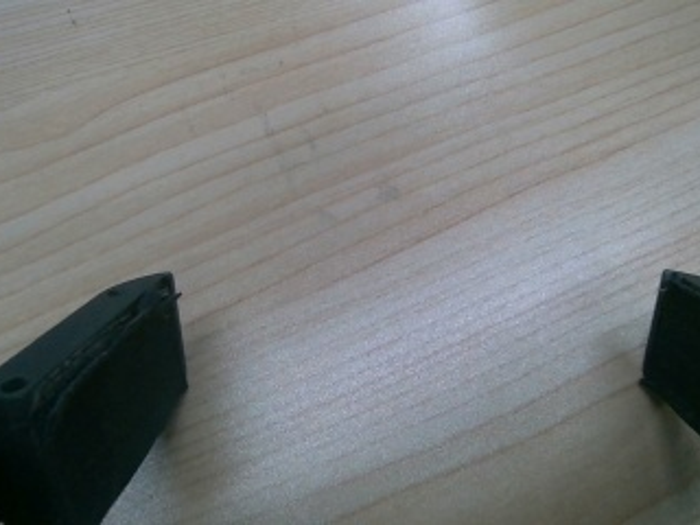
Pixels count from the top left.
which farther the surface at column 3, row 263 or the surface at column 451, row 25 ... surface at column 451, row 25
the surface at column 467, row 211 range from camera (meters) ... 0.114
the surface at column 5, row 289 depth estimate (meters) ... 0.109
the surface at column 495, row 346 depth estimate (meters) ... 0.099
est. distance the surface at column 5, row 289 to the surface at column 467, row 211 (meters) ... 0.108
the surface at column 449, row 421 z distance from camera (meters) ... 0.093
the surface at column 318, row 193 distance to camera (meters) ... 0.117
